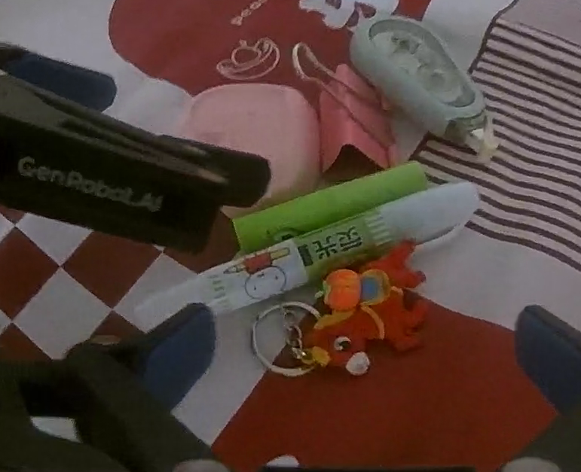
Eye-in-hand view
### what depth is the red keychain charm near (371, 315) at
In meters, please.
The red keychain charm near (371, 315) sits about 0.197 m away.

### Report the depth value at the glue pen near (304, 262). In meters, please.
0.208 m from the camera.

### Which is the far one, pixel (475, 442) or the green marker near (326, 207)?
the green marker near (326, 207)

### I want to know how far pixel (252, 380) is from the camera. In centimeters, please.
20.0 cm.

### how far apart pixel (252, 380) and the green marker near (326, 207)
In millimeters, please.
That's roughly 73 mm.

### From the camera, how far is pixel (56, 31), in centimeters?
Approximately 32.9 cm.

